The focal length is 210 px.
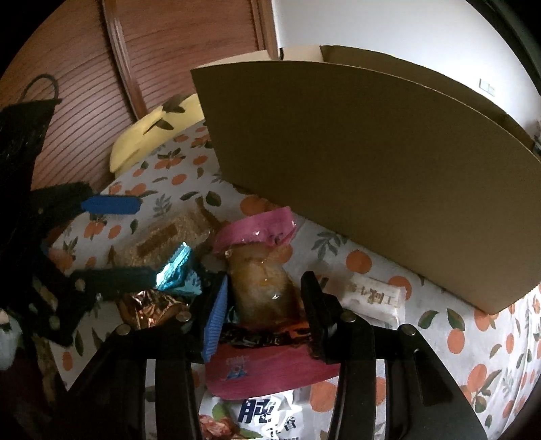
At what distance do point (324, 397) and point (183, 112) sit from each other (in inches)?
24.68

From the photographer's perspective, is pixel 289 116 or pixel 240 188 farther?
pixel 240 188

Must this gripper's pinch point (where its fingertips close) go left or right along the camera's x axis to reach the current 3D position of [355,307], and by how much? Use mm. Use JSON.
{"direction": "right", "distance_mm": 55}

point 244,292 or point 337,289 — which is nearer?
point 244,292

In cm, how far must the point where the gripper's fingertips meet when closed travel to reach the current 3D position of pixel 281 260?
2.7

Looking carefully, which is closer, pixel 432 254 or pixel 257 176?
pixel 432 254

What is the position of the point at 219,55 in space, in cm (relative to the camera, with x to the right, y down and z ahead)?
(-19.4, -71.7, 65.2)

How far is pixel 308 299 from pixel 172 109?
618 mm

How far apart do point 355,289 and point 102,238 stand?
25.9cm

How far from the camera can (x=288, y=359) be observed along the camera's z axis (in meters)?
0.08

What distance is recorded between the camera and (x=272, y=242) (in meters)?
0.13

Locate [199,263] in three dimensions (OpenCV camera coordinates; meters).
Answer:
(-0.045, 0.027, 0.138)

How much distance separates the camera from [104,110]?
1.476 ft

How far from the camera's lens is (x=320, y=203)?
148 mm

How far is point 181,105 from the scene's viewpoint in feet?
1.62

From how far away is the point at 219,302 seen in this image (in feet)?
0.30

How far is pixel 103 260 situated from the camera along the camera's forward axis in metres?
0.17

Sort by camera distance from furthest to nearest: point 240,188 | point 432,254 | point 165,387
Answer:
point 240,188 → point 432,254 → point 165,387

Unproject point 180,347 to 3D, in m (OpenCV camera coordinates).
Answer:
(-0.029, 0.042, 0.058)

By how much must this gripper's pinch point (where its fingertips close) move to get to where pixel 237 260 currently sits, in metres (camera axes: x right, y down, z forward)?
(-0.017, -0.016, -0.013)

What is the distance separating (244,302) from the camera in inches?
4.07

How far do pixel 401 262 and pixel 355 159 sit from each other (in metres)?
0.09

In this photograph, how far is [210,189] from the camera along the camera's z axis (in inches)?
8.41

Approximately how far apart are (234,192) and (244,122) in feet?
0.27

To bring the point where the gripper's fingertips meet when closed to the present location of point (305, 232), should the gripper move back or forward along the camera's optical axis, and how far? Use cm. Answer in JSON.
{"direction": "forward", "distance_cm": 3.7}

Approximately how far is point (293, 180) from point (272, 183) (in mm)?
25

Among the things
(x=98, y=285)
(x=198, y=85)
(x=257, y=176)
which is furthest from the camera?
(x=257, y=176)
